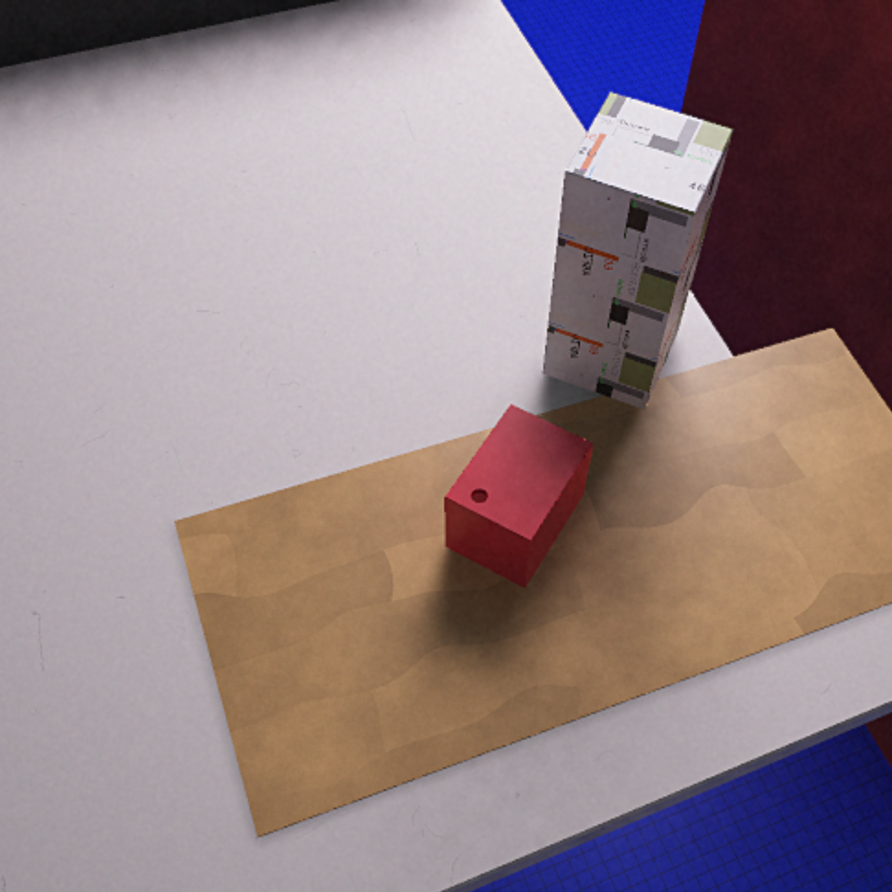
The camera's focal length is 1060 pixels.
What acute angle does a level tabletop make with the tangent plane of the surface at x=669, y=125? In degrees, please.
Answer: 0
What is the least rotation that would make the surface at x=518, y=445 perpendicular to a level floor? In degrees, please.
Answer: 90
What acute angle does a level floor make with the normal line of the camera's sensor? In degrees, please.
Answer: 56
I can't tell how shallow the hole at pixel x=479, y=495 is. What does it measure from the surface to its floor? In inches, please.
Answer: 0.2
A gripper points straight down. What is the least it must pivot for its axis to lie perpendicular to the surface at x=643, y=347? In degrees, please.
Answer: 90
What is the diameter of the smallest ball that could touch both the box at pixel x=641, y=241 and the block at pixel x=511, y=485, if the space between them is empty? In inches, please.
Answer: 3.2
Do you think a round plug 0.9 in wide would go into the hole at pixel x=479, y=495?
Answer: Nope.
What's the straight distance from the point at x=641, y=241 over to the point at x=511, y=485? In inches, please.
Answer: 6.8
